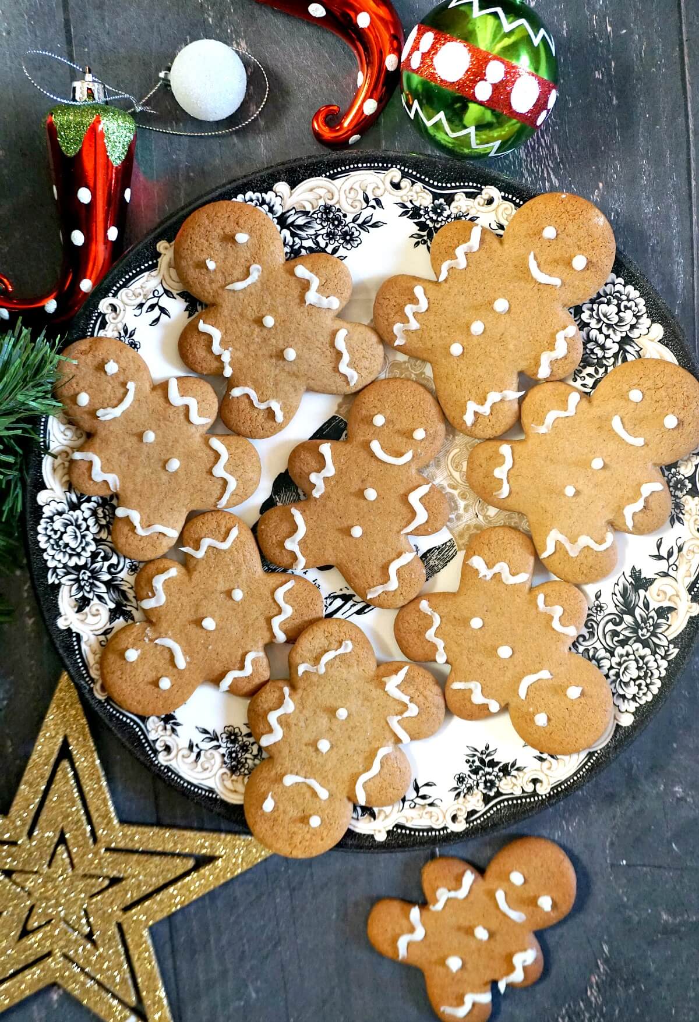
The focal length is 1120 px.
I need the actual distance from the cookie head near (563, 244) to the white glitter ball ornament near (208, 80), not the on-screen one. About 15.6 cm
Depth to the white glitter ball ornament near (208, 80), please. About 44.7 cm
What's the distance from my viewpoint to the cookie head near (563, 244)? About 45.1 cm
